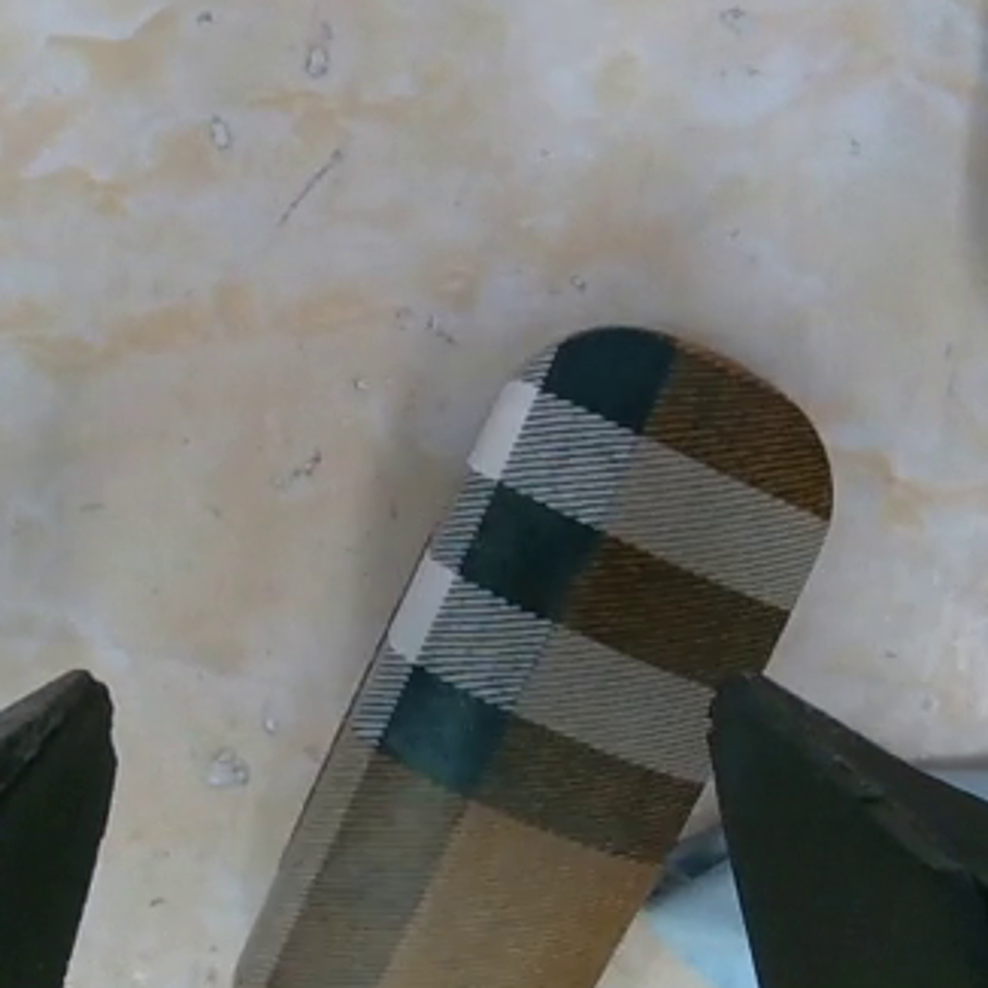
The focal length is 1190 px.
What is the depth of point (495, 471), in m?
0.193
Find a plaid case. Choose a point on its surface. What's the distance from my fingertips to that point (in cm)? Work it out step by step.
Where the fingertips would meet: at (418, 695), depth ≈ 14.9 cm
Plaid case: at (625, 547), depth ≈ 18.9 cm
Ahead = object depth − fingertip depth = 18.9 − 14.9 = 4.0 cm
Right of the fingertips ≈ 3.2 cm
Down from the fingertips ≈ -1.8 cm
Total distance = √(ahead² + right² + down²) = √(4.0² + 3.2² + (-1.8)²) = 5.4 cm
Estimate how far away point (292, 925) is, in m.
0.206
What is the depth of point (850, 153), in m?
0.215
